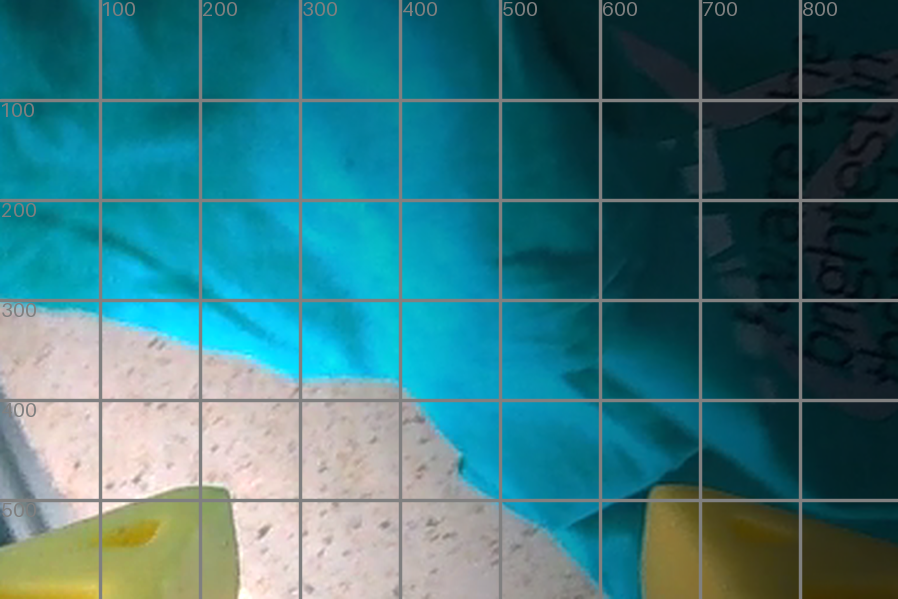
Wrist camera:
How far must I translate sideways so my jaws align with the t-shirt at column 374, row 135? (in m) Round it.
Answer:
left: 0.01 m
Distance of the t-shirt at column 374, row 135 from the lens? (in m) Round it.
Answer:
about 0.16 m
